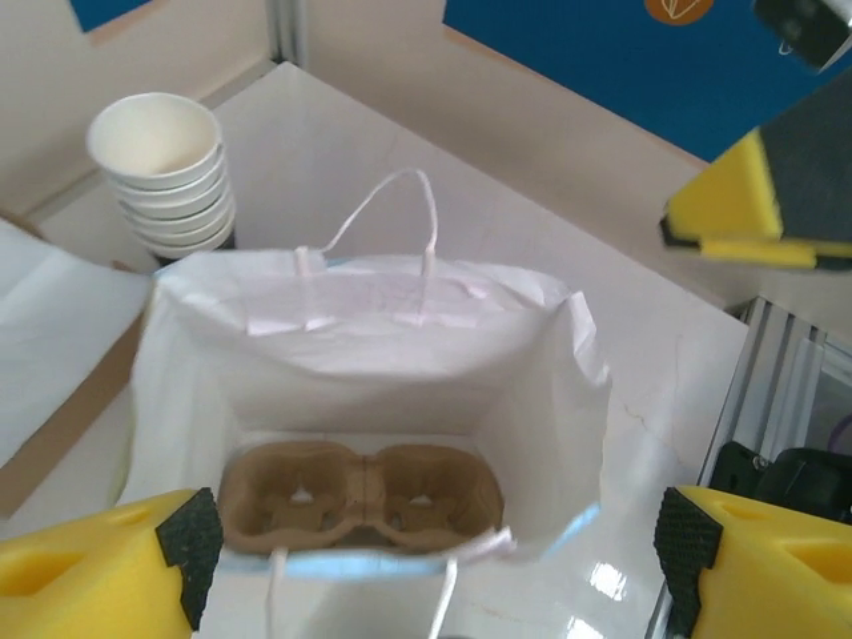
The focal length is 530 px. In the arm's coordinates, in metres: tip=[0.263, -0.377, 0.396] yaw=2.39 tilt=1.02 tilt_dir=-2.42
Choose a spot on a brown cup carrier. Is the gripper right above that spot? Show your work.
Brown cup carrier: at (294, 495)
Going straight down, the gripper lands at: (362, 618)
Offset right in the image ≈ -0.062 m
Offset up in the image ≈ 0.090 m
Image right, in the arm's axes = (cos(yaw), sin(yaw)) = (cos(2.39), sin(2.39)) = (-0.731, 0.683)
Image up, in the arm's axes = (-sin(yaw), cos(yaw)) = (-0.683, -0.731)
Move = offset right · image right + offset up · image up = -0.062 · (-0.731, 0.683) + 0.090 · (-0.683, -0.731) = (-0.016, -0.108) m
Target = tip + move = (0.263, -0.377) + (-0.016, -0.108) = (0.247, -0.485) m
Distance to move = √((-0.016)² + (-0.108)²) = 0.109 m
Lined up (within 0.02 m)? 0.109 ≥ 0.02, so no
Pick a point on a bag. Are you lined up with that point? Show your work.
Bag: at (368, 353)
Going straight down, the gripper lands at: (362, 618)
Offset right in the image ≈ -0.010 m
Offset up in the image ≈ 0.140 m
Image right, in the arm's axes = (cos(yaw), sin(yaw)) = (cos(2.39), sin(2.39)) = (-0.731, 0.683)
Image up, in the arm's axes = (-sin(yaw), cos(yaw)) = (-0.683, -0.731)
Move = offset right · image right + offset up · image up = -0.010 · (-0.731, 0.683) + 0.140 · (-0.683, -0.731) = (-0.088, -0.109) m
Target = tip + move = (0.263, -0.377) + (-0.088, -0.109) = (0.175, -0.486) m
Distance to move = √((-0.088)² + (-0.109)²) = 0.140 m
Lined up (within 0.02 m)? 0.140 ≥ 0.02, so no
